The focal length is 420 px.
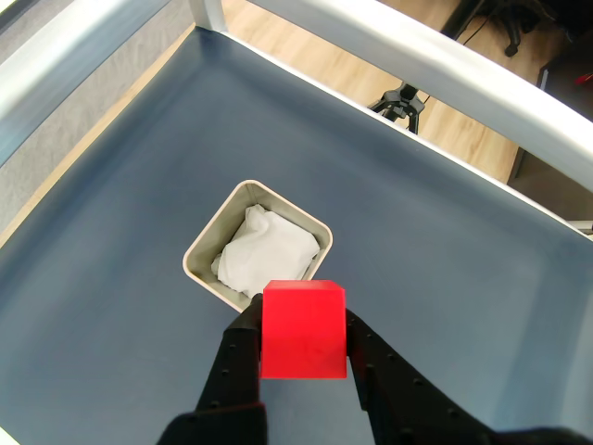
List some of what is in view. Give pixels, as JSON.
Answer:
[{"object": "box", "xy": [204, 248]}, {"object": "red cube", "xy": [303, 329]}, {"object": "pale metal rail", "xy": [445, 69]}]

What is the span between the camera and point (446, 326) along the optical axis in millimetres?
334

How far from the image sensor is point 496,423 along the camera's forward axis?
309 millimetres

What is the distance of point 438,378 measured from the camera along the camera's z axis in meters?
0.319
